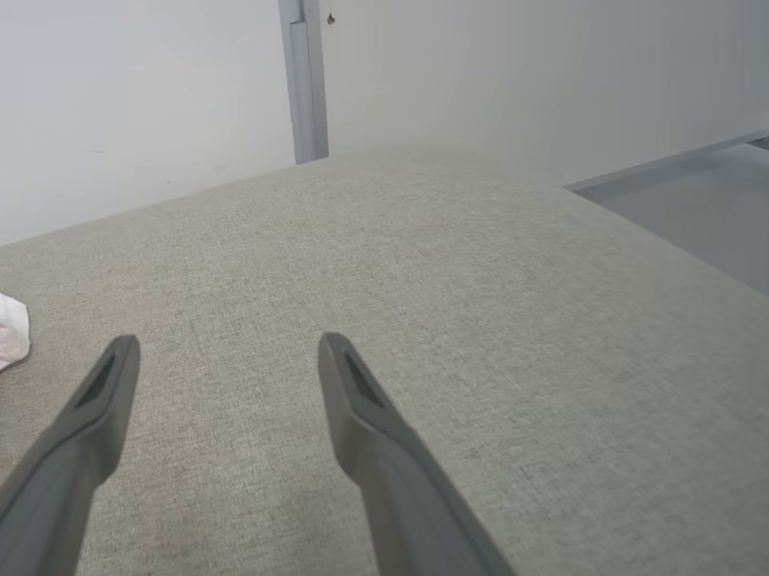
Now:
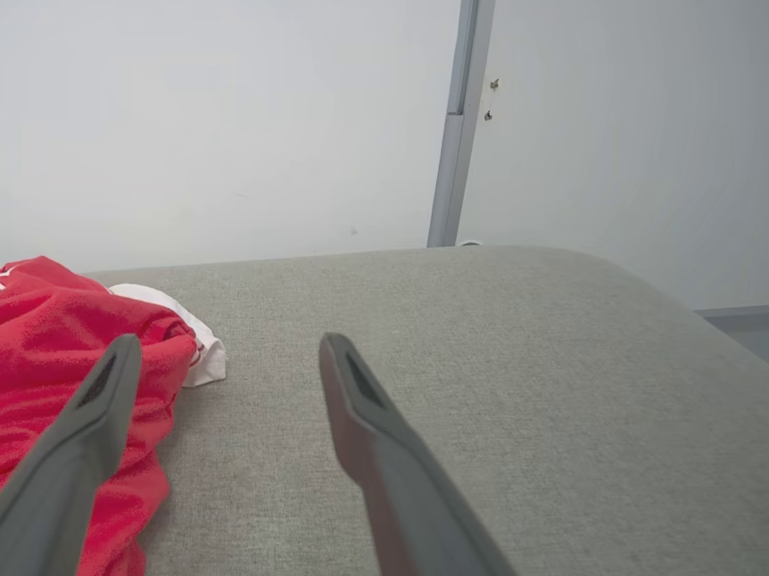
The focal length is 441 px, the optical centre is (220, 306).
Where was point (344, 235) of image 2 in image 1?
[207, 173]
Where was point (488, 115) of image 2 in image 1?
[330, 18]
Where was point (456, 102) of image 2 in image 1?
[295, 9]
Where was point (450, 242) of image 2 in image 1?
[322, 155]
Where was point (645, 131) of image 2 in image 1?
[488, 17]
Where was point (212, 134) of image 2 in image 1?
[28, 77]
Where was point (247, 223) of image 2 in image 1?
[97, 176]
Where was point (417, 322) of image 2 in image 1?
[253, 249]
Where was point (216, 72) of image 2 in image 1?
[13, 2]
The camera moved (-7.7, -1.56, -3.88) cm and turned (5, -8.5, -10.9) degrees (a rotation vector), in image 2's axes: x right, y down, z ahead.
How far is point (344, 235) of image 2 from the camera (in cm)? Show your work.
Match in image 1: (207, 173)
Lens distortion: small
With the camera's turn undone = (207, 173) rotated by (-5, 8.5, 10.9) degrees = (293, 219)
Parallax in x = 293 - 344 = -51 px
Pixels from centre = 293 - 220 = 73 px
Depth = (focal length * move right - pixels from centre * move ahead) / parallax = (441 * (-7.7) - 73 * (-3.88)) / (-51) = (-3395.7 - (-283.24)) / (-51) = -3112.46 / (-51) = 61.0 cm
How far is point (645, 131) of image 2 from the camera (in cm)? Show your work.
Match in image 1: (488, 17)
Lens distortion: too large to triangulate
Depth by eye: about 56.5 cm
